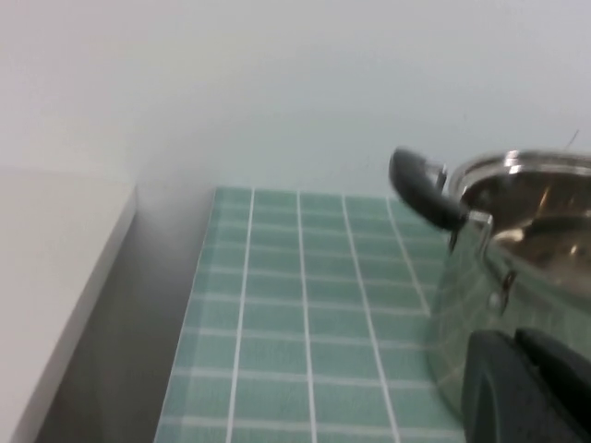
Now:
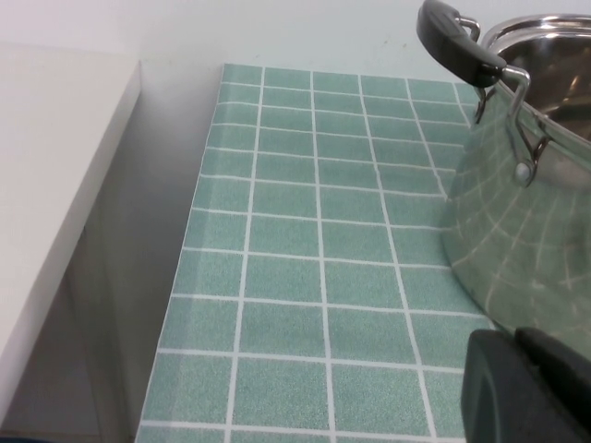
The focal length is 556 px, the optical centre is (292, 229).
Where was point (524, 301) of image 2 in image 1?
hidden
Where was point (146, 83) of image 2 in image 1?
[141, 204]
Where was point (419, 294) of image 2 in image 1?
[407, 414]
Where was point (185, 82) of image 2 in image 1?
[179, 204]
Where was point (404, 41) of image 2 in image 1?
[383, 167]
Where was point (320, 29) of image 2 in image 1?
[306, 156]
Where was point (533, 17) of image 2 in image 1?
[496, 154]
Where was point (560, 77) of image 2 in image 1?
[529, 201]
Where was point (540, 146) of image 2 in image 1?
[509, 278]
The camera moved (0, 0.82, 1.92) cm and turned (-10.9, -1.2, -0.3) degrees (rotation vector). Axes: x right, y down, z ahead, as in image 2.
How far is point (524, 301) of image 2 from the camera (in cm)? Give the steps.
In image 1: hidden, so can't triangulate
Estimated depth ≈ 29.5 cm
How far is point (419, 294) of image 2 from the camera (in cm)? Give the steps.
In image 1: (407, 414)
Lens distortion: small
Without the rotation = (407, 414) rotated by (10.9, 1.2, 0.3) degrees = (413, 303)
Shift in y = 303 − 294 = 9 px, too small to triangulate
Estimated depth ≈ 33.6 cm
